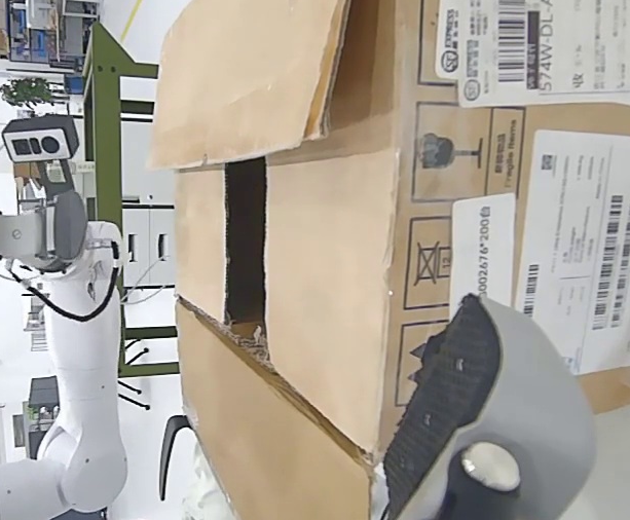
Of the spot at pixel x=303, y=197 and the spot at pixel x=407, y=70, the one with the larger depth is the spot at pixel x=303, y=197.
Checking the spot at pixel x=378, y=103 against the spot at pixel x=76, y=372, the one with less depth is the spot at pixel x=378, y=103.
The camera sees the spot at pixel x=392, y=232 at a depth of 18.4 cm.
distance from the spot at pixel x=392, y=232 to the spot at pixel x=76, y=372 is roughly 52.0 cm
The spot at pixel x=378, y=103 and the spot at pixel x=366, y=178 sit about 2.6 cm from each other.
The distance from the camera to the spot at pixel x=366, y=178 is 19.1 cm.
